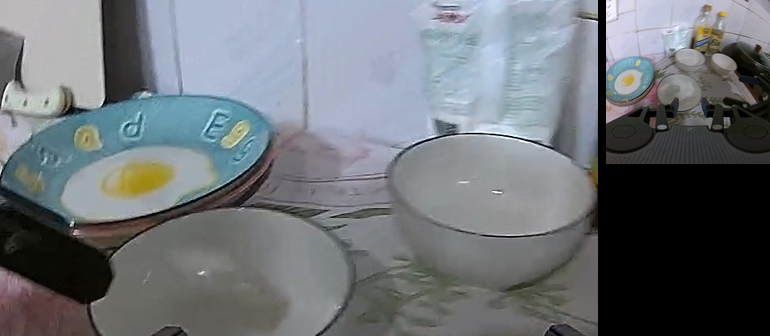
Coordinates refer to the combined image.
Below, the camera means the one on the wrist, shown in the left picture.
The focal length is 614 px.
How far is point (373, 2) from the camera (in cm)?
47.4
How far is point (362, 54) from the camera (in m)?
0.500
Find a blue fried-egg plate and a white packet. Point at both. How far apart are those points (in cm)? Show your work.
Blue fried-egg plate: at (140, 161), depth ≈ 44.9 cm
White packet: at (497, 64), depth ≈ 41.5 cm
Offset across the image ≈ 27.3 cm
Depth offset = 44.9 - 41.5 = 3.4 cm
Total distance = sqrt(offset across the image^2 + depth offset^2) = sqrt(27.3^2 + 3.4^2) = 27.5 cm
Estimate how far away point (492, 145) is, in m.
0.392
